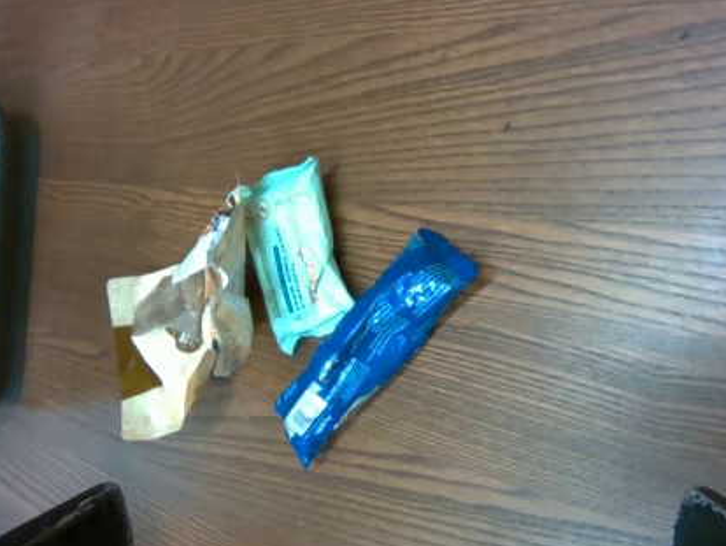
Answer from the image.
> For an arm entering from the left edge of the camera's view, which of the blue packet at pixel (381,334) or the brown packet at pixel (179,308) is first in line?
the brown packet
> Hauling the green packet at pixel (307,295) over to the brown packet at pixel (179,308), which side of the green packet at pixel (307,295) is the leading side, left or right?
left
